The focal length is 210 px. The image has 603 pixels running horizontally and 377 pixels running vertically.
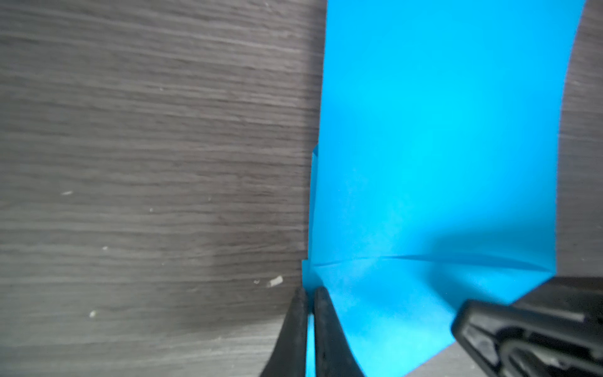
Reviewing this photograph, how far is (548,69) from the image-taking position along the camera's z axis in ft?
0.256

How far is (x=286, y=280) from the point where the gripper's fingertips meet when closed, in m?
0.013

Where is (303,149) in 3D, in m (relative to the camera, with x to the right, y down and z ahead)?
(-0.002, -0.012, 0.084)

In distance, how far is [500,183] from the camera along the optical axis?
8.3 cm

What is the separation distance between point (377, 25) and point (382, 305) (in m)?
0.107

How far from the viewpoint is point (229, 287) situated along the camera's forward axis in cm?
9.1

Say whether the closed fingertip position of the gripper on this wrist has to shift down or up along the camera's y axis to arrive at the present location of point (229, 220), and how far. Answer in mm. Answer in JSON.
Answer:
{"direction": "up", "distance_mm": 36}

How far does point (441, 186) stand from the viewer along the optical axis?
83 mm

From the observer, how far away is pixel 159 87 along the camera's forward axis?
2.86 inches

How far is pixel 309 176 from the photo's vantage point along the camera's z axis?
0.284 feet

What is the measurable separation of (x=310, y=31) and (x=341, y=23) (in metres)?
0.011

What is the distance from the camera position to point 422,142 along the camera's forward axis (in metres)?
0.080

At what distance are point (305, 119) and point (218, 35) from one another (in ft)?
0.131

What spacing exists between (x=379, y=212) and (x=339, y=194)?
0.019 metres

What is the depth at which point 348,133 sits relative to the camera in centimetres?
8.1

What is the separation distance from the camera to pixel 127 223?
0.079 m

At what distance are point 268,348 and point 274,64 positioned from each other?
11.6 cm

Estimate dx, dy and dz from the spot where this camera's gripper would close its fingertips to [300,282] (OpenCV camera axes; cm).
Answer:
(-0.3, -0.8, 0.2)

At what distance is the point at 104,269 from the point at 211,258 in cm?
3.9

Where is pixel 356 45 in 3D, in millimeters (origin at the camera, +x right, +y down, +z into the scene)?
(17, -45, 75)

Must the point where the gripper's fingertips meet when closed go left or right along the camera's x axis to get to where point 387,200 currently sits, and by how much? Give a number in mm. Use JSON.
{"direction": "right", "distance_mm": 33}

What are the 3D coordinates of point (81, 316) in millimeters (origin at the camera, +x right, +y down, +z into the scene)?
(-90, 50, 83)
